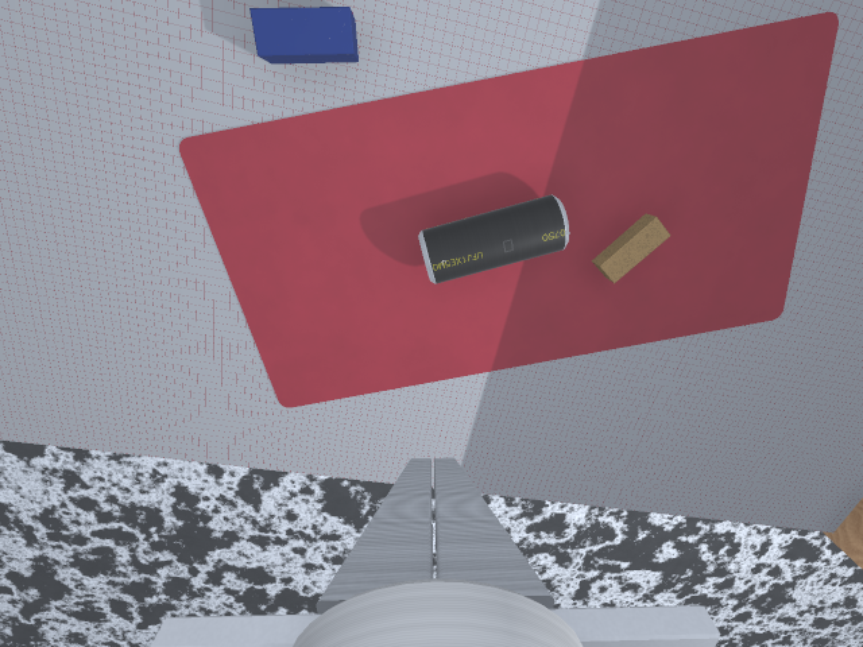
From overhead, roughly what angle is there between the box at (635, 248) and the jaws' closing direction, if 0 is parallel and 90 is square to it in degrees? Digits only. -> 44
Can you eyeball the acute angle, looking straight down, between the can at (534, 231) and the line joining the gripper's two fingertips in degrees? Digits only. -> 14
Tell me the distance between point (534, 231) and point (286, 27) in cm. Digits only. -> 25
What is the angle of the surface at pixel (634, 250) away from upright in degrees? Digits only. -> 89
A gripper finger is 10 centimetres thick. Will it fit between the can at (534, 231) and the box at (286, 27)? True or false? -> true
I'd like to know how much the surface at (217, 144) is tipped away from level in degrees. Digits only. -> 0
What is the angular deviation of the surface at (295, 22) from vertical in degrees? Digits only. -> 90
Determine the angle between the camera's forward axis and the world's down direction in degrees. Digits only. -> 24
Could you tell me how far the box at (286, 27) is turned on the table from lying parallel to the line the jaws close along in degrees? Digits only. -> 1
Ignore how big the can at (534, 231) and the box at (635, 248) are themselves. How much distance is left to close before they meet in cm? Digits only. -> 5
